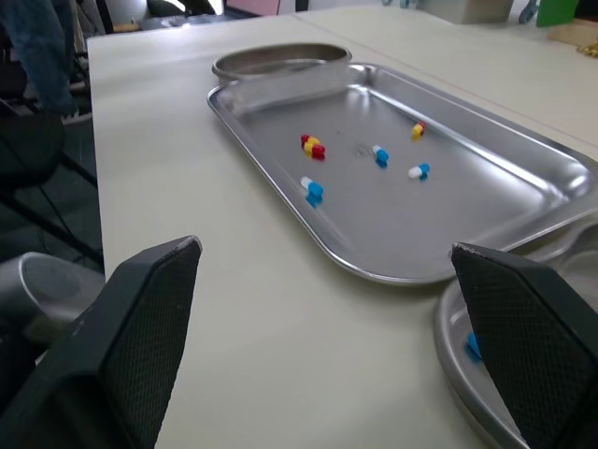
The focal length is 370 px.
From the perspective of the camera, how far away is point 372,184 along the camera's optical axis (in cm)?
27.5

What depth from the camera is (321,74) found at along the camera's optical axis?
0.41 metres

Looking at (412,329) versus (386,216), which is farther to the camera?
(386,216)

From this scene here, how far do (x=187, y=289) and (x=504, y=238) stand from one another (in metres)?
0.17

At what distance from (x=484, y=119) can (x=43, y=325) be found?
44.8 cm

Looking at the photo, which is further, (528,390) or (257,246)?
(257,246)

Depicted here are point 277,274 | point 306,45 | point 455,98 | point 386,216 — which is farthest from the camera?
point 306,45

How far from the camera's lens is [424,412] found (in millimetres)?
146

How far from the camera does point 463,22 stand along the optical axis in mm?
643

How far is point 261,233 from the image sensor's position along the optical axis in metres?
0.24

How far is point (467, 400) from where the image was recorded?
12.8 cm

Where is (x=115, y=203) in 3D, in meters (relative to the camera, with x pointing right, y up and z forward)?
(-0.138, 0.019, 0.269)

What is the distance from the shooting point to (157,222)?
0.822ft

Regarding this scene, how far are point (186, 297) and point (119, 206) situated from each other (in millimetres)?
209

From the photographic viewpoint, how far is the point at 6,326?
0.31 metres

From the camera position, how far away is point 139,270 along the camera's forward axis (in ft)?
0.24

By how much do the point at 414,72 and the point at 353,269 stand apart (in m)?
0.38

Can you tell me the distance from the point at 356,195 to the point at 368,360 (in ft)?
0.43

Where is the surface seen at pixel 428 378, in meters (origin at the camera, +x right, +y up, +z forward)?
(0.056, -0.065, 0.157)

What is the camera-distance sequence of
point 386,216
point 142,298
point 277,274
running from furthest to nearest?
point 386,216, point 277,274, point 142,298

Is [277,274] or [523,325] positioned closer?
[523,325]

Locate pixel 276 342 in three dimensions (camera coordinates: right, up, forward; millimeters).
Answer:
(-11, -55, 175)

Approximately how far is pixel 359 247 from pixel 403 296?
0.04 metres
